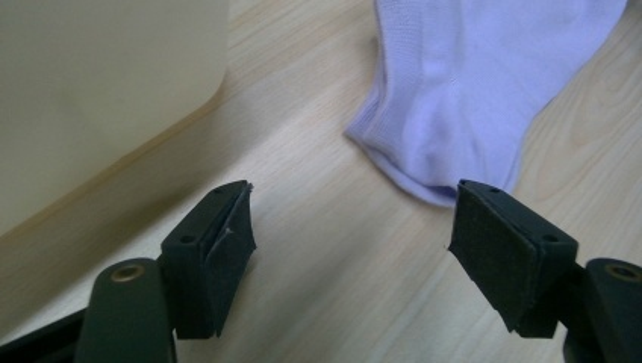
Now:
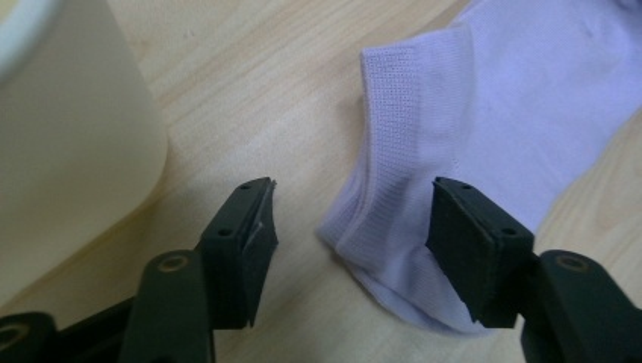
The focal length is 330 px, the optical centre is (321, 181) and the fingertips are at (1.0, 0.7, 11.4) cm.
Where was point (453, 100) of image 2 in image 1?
[448, 28]
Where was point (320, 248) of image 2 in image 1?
[348, 147]
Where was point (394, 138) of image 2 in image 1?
[404, 54]
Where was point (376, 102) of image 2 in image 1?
[387, 27]
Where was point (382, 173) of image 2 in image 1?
[397, 80]
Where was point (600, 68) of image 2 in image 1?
[563, 19]
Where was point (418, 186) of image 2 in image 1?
[425, 97]
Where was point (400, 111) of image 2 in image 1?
[407, 33]
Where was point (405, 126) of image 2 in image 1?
[411, 45]
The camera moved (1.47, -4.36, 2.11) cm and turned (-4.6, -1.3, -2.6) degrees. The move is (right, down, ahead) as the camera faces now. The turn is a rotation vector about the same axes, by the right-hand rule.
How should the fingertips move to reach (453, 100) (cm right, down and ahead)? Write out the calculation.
Match in image 1: (448, 28)
Lens distortion: small
With the camera's turn undone = (448, 28) rotated by (4.6, 1.3, 2.6) degrees = (470, -1)
Shift in y = -1 - 100 = -101 px
Pixels from centre = -1 - 181 = -182 px
Depth = (focal length * move down - pixels from centre * move ahead) / shift = (330 * (-4.36) - (-182) * 2.11) / (-101) = (-1438.8 - (-384.02)) / (-101) = -1054.78 / (-101) = 10.4 cm
Right of the camera = (x - centre x) * depth / focal length = (453 - 321) * 10.4 / 330 = 4.2 cm
Down from the camera = (y - centre y) * depth / focal length = (100 - 181) * 10.4 / 330 = -2.6 cm
From the fingertips = (right, down, depth) - fingertips = (4.2, -2.6, 10.4) - (1.0, 0.7, 11.4) = (3.2, -3.3, -1.0) cm
Between the fingers? no
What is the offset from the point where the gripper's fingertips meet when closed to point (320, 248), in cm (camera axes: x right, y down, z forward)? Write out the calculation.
Match in image 1: (348, 147)
Lens distortion: small
With the camera's turn undone = (348, 147) rotated by (4.6, 1.3, 2.6) degrees = (358, 121)
Shift in y = 121 - 248 = -127 px
Pixels from centre = 121 - 181 = -60 px
Depth = (focal length * move down - pixels from centre * move ahead) / shift = (330 * (-4.36) - (-60) * 2.11) / (-127) = (-1438.8 - (-126.6)) / (-127) = -1312.2 / (-127) = 10.3 cm
Right of the camera = (x - centre x) * depth / focal length = (320 - 321) * 10.3 / 330 = 0.0 cm
Down from the camera = (y - centre y) * depth / focal length = (248 - 181) * 10.3 / 330 = 2.1 cm
From the fingertips = (right, down, depth) - fingertips = (0.0, 2.1, 10.3) - (1.0, 0.7, 11.4) = (-1.0, 1.4, -1.1) cm
Between the fingers? yes
